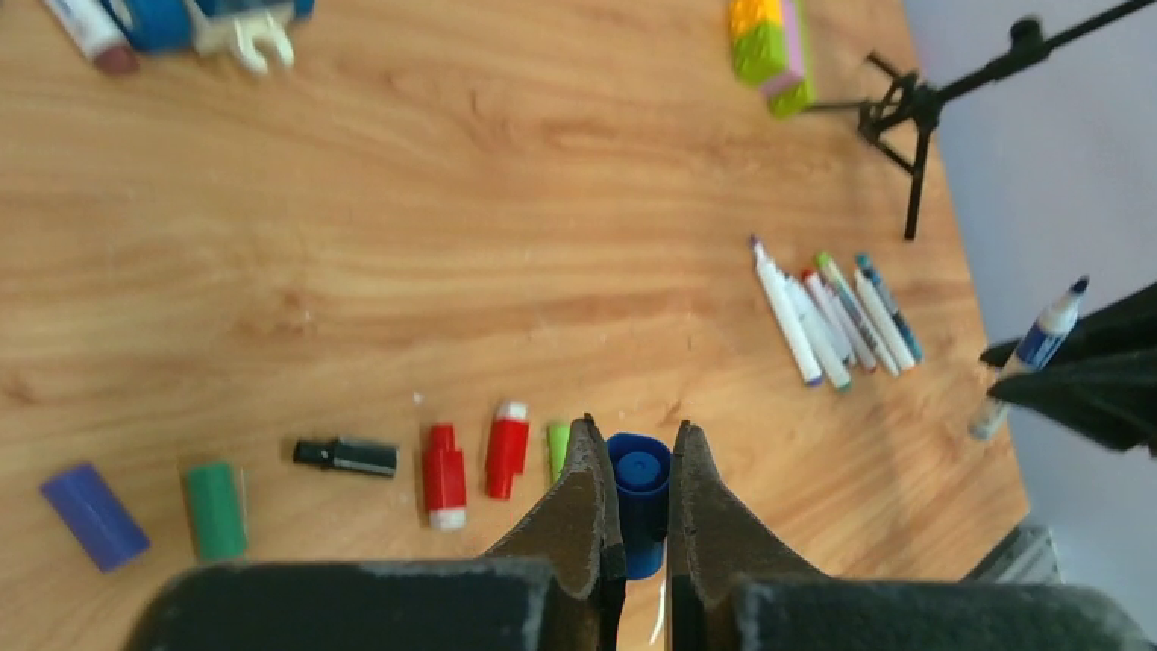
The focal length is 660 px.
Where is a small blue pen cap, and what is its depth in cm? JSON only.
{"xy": [636, 452], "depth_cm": 12.3}
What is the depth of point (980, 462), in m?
0.642
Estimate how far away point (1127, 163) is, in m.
0.658
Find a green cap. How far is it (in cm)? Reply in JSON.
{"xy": [206, 483], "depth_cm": 20.3}
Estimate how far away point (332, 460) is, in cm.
22.7
